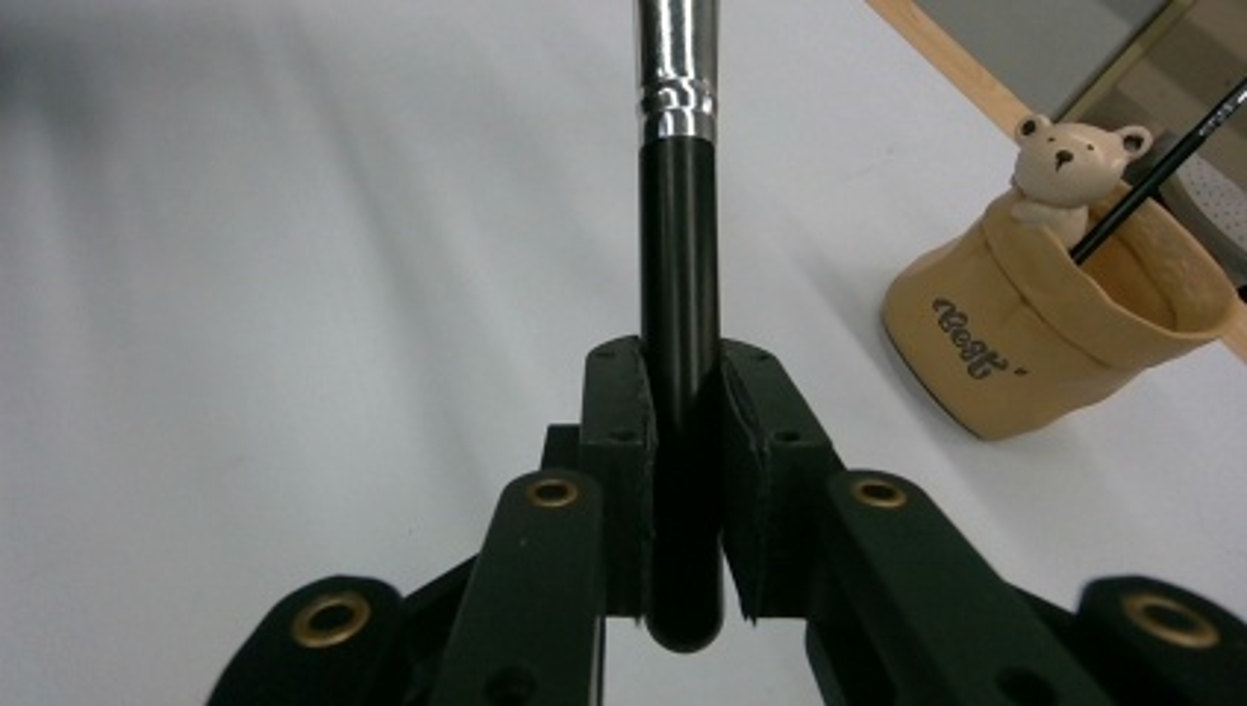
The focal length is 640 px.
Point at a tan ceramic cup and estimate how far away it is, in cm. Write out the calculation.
Location: (1024, 330)
Opposite edges: (999, 197), (1105, 394)
Apparent span = √((1105 − 999)² + (394 − 197)²) = 224 px
Physical span ≈ 7.5 cm
Depth = focal length × physical span ÷ apparent span = 640 × 7.5 ÷ 224 = 21.4 cm
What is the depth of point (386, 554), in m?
0.174
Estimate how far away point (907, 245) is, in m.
0.305
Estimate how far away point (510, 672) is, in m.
0.047
